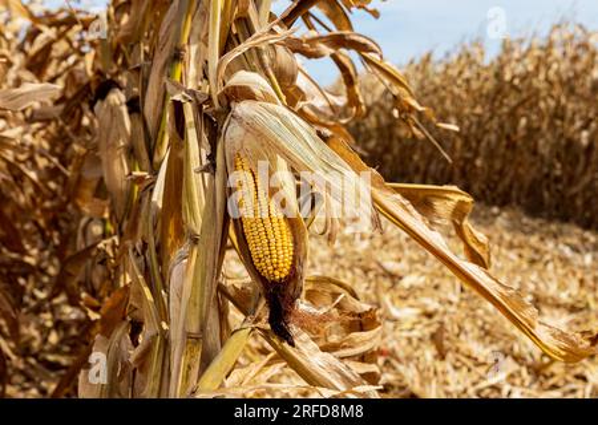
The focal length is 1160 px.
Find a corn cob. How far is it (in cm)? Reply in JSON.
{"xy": [263, 227], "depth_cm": 134.6}
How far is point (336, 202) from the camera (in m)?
1.313
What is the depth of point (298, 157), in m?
1.331
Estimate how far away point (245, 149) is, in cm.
135.4
